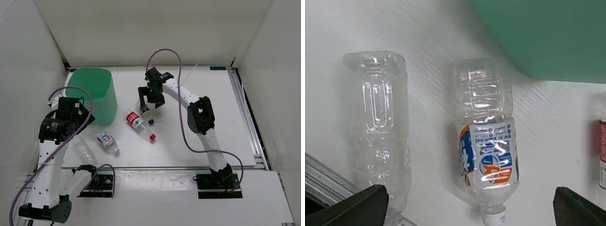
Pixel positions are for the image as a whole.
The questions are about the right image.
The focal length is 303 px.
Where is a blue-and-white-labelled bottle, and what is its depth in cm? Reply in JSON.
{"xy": [487, 152], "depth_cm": 32.8}
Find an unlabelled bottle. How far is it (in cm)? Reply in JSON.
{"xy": [382, 141], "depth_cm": 33.4}
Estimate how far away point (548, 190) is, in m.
0.423
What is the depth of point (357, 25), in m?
0.332
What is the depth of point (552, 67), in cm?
28.7
